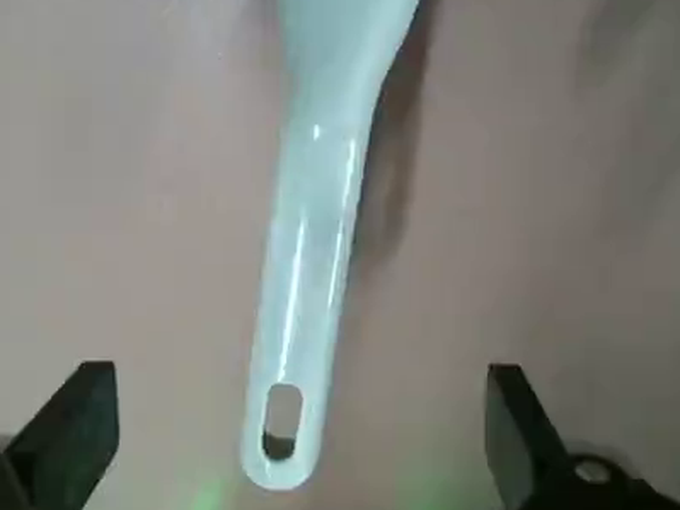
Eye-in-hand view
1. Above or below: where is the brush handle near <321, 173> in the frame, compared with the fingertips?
above
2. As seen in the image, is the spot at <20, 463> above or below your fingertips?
below
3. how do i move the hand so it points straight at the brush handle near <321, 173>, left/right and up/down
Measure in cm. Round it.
0 right; 4 up
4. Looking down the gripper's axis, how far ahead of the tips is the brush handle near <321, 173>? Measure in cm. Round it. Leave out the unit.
4
